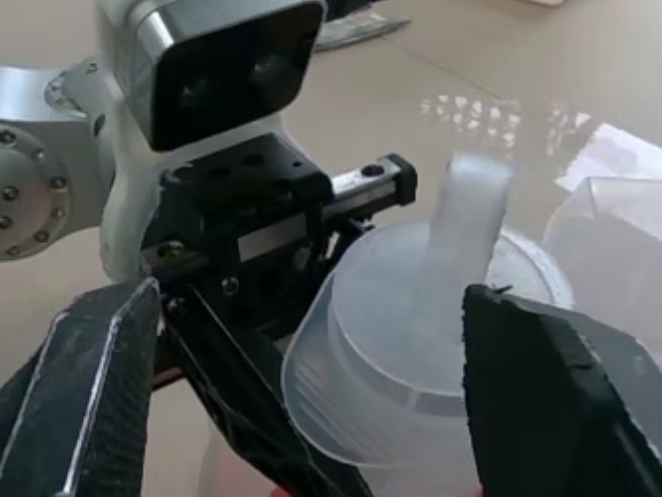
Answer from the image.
For my depth test, please say which of the spot at pixel <354, 334> and the spot at pixel <496, 480> is the farther object.
(A) the spot at pixel <496, 480>
(B) the spot at pixel <354, 334>
(B) the spot at pixel <354, 334>
Estimate the distance from the camera to the spot at pixel <615, 368>.
(A) 3.5 centimeters
(B) 17.0 centimeters
(C) 7.7 centimeters
(C) 7.7 centimeters
Judging from the image, how far is the spot at pixel <177, 215> from the spot at pixel <496, 480>?
(A) 1.3 centimeters
(B) 5.8 centimeters
(C) 12.2 centimeters
(D) 2.8 centimeters
(C) 12.2 centimeters
Camera-to-spot at pixel <191, 100> range?
(A) 17.6 centimeters
(B) 31.8 centimeters
(A) 17.6 centimeters
Estimate depth: the spot at pixel <177, 215>.
(A) 13.5 centimeters
(B) 6.6 centimeters
(C) 19.3 centimeters
(D) 9.4 centimeters
(C) 19.3 centimeters
Estimate how far from the lens the spot at pixel <327, 299> is.
(A) 14.9 centimeters
(B) 7.6 centimeters
(C) 29.2 centimeters
(A) 14.9 centimeters
i need the depth for the spot at pixel <175, 358>
(A) 35.6 centimeters
(B) 18.8 centimeters
(C) 9.9 centimeters
(D) 5.2 centimeters
(B) 18.8 centimeters
Could you work out the distance between the spot at pixel <175, 358> and the spot at pixel <615, 368>?
(A) 12.8 centimeters
(B) 7.7 centimeters
(A) 12.8 centimeters
